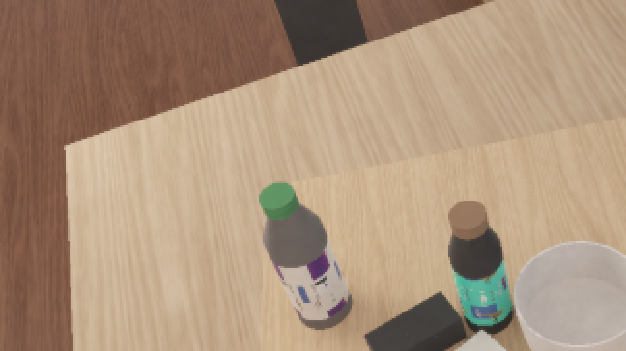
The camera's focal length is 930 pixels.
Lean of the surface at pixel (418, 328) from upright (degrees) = 89
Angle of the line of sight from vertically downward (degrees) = 47
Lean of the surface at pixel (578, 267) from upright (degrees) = 7
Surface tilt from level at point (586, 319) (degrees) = 0
